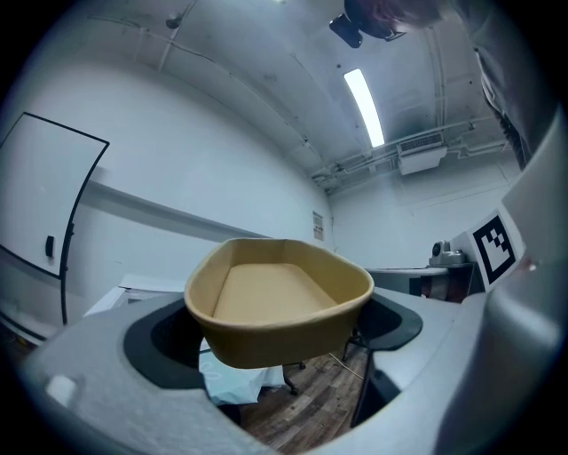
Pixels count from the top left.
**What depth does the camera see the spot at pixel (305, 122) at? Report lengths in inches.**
72.0 inches

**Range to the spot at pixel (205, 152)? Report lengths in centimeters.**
114.0 centimeters

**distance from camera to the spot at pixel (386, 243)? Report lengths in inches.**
90.5 inches

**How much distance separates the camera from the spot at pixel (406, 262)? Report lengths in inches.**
77.4 inches

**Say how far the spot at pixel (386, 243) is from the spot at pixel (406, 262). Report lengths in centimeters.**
54.2 centimeters

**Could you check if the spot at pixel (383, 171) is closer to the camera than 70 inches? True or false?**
False

